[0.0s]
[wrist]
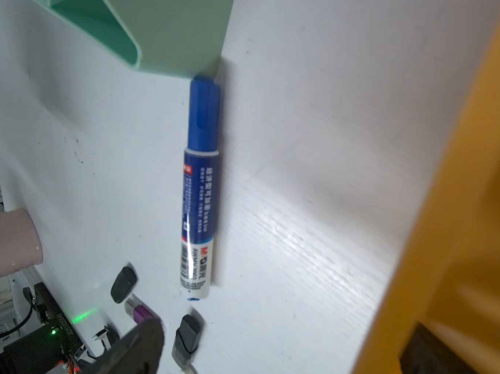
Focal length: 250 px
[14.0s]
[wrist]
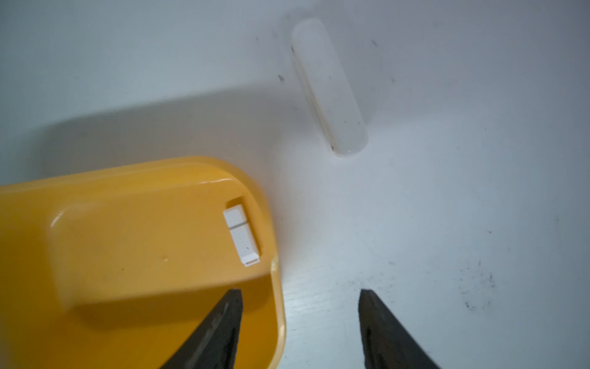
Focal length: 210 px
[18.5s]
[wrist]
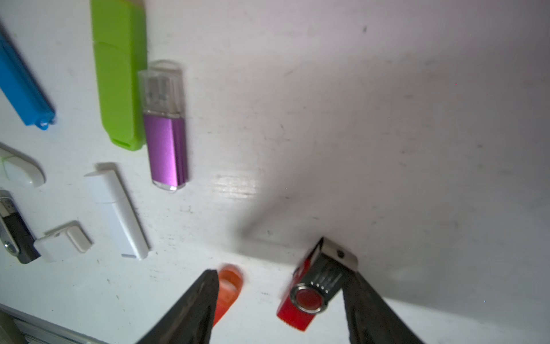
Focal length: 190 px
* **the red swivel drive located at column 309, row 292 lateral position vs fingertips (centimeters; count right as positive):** 1.5
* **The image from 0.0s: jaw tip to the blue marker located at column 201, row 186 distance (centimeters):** 7.9
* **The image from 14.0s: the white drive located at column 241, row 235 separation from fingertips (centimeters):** 11.4
